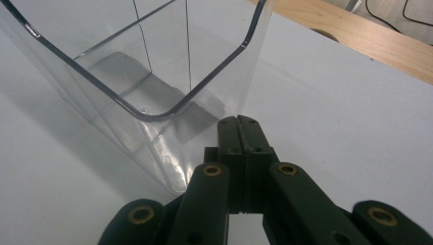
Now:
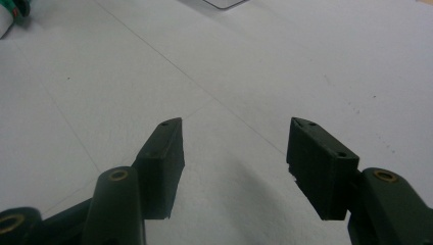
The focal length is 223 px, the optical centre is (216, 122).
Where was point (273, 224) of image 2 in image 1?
out of view
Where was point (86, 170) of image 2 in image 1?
out of view
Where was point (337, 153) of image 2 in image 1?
on the gripper
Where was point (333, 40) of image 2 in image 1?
hidden
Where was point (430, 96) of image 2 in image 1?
out of view
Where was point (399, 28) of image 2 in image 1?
[353, 120]
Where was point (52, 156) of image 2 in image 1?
out of view
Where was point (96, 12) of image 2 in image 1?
out of view
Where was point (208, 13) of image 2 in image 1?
[62, 127]
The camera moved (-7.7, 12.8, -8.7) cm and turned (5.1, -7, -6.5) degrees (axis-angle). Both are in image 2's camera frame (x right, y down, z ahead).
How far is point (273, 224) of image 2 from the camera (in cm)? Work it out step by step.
Same point in image 1: out of view, so can't triangulate
Depth ~ 12.0 cm
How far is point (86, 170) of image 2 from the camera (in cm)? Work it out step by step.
Same point in image 1: out of view, so can't triangulate
Depth ~ 13.6 cm
